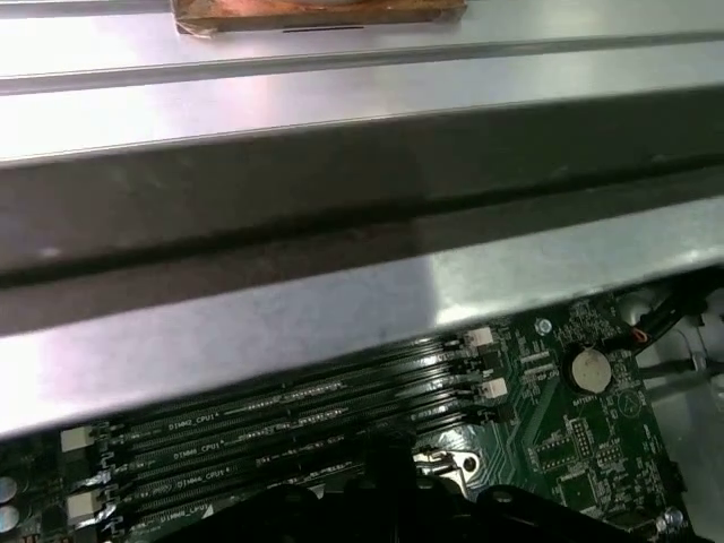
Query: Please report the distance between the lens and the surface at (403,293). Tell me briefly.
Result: Somewhere near 36 millimeters.
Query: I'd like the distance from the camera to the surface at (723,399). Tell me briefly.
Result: Close to 232 millimeters.
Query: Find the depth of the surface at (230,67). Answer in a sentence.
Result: That's 222 millimeters.
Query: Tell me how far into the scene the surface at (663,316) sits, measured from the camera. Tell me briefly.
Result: Approximately 230 millimeters.
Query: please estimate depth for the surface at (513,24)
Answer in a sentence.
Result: The depth is 267 millimeters.
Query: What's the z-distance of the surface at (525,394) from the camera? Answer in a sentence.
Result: The surface at (525,394) sits about 197 millimeters away.
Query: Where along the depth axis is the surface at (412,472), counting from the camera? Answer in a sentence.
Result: I'd estimate 108 millimeters.
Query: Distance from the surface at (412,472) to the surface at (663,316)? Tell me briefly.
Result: 191 millimeters or so.
